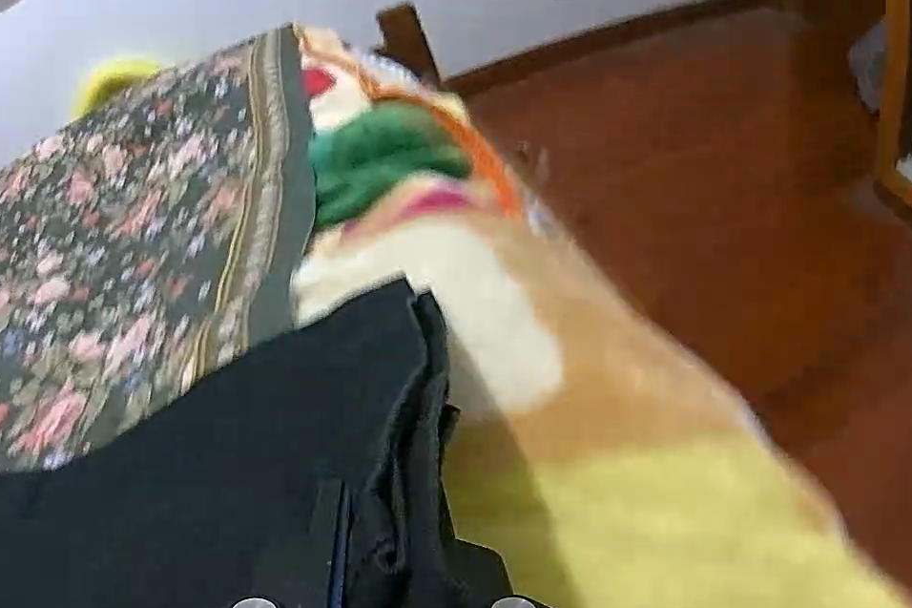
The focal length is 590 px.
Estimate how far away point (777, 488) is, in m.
0.17
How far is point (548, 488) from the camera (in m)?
0.18
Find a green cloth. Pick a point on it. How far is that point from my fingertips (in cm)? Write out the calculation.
Where the fingertips would meet: pixel (380, 521), depth ~ 12.9 cm
Green cloth: pixel (393, 139), depth ~ 39.5 cm
Forward = object depth - fingertip depth = 39.5 - 12.9 = 26.6 cm
Right of the fingertips ~ 1.1 cm
Down from the fingertips ~ -18.9 cm
Total distance = sqrt(forward**2 + right**2 + down**2) = sqrt(26.6**2 + 1.1**2 + (-18.9)**2) = 32.6 cm
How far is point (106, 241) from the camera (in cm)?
56.6
